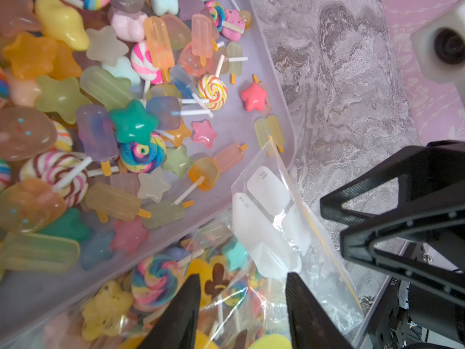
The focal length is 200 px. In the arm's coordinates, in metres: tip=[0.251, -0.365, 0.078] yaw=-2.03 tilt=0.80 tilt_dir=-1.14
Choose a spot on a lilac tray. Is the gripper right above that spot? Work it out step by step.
Lilac tray: at (30, 296)
Going straight down, the gripper lands at: (200, 253)
Offset right in the image ≈ -0.088 m
Offset up in the image ≈ -0.007 m
Image right, in the arm's axes = (cos(yaw), sin(yaw)) = (cos(-2.03), sin(-2.03)) = (-0.443, -0.896)
Image up, in the arm's axes = (-sin(yaw), cos(yaw)) = (0.896, -0.443)
Move = offset right × image right + offset up × image up = -0.088 × (-0.443, -0.896) + (-0.007) × (0.896, -0.443) = (0.033, 0.082) m
New position = tip + move = (0.251, -0.365) + (0.033, 0.082) = (0.284, -0.283) m
Length of the move = √(0.033² + 0.082²) = 0.088 m
Lined up (within 0.02 m)? 0.088 ≥ 0.02, so no
